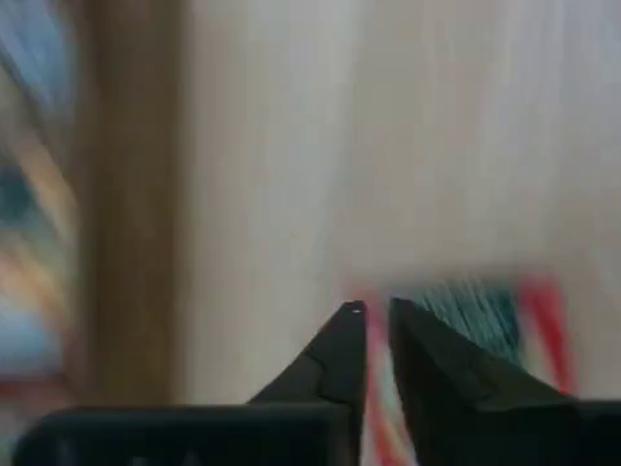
**Length of the straight line joining pixel (406, 303) and pixel (40, 356)? In cm, please. No need to be exact.**
Measured point to point, pixel (406, 303) and pixel (40, 356) are 12 centimetres apart.

**Length of the straight line joining pixel (553, 58) and pixel (294, 108)? In cm, please. No need to be exact.**
Measured point to point, pixel (553, 58) and pixel (294, 108) are 9 centimetres apart.

**Length of the straight line joining pixel (321, 157) and pixel (589, 126)? In cm, please. No need to be exact.**
Measured point to point, pixel (321, 157) and pixel (589, 126) are 9 centimetres apart.

**Tell me how far into the scene pixel (40, 356) sits, measured from the camera. In cm, please. No need to be exact.**
The camera is separated from pixel (40, 356) by 14 centimetres.

**What's the camera depth reading for pixel (555, 127)? In cm, please. No need to be exact.**
Pixel (555, 127) is at a depth of 13 centimetres.

**How far away does pixel (321, 157) sit from the point where this was shot? In cm, please. No need to be exact.**
From where the picture was taken, pixel (321, 157) is about 17 centimetres away.

**How far from the camera would you say pixel (589, 126) is? In cm, please. No need to be exact.**
From the viewpoint of this photo, pixel (589, 126) is 12 centimetres away.

